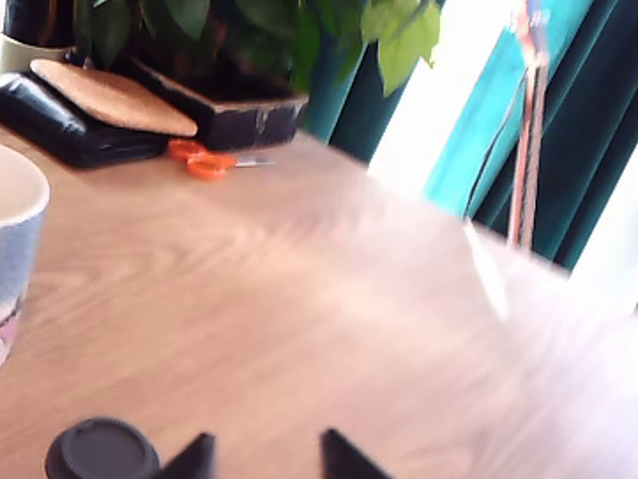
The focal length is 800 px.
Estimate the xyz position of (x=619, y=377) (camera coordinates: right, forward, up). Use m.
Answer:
(0.207, 0.580, -0.096)

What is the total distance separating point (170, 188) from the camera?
608mm

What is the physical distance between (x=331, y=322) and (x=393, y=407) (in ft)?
0.27

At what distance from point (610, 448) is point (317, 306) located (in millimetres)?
191

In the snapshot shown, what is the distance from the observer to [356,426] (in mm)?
419

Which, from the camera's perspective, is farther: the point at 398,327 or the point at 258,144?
the point at 258,144

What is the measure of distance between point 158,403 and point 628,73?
68.11 inches

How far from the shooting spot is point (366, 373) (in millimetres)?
469

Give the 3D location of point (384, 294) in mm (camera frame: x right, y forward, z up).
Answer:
(46, 572, -39)

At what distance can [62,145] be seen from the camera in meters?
0.58

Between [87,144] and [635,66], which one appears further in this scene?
[635,66]

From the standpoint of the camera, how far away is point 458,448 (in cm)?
43.3

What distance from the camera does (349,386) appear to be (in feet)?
1.48

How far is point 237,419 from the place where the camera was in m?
0.39

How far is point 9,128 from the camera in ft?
2.01

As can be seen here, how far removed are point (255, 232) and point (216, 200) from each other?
4.8cm

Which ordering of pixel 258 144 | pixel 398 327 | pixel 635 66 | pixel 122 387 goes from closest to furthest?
1. pixel 122 387
2. pixel 398 327
3. pixel 258 144
4. pixel 635 66

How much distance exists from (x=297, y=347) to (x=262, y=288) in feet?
0.20

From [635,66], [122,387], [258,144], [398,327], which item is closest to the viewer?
[122,387]

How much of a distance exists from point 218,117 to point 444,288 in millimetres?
239

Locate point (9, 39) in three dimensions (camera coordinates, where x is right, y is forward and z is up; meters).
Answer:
(-0.277, 0.702, 0.180)

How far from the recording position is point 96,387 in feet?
1.22

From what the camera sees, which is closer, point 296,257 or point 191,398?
point 191,398
